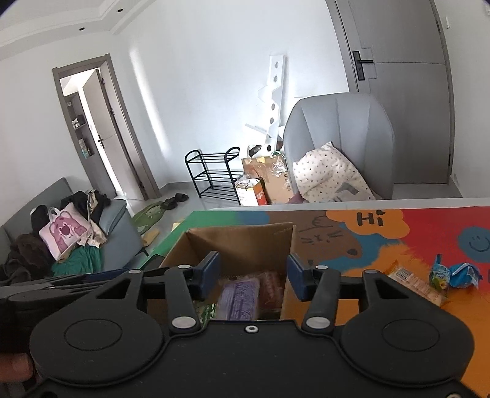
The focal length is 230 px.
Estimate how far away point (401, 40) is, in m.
1.066
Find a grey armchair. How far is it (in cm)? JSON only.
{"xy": [352, 120], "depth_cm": 83.7}
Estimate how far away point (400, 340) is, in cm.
4.1
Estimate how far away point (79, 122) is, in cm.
283.5
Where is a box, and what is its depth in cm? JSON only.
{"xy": [249, 189], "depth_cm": 177.7}
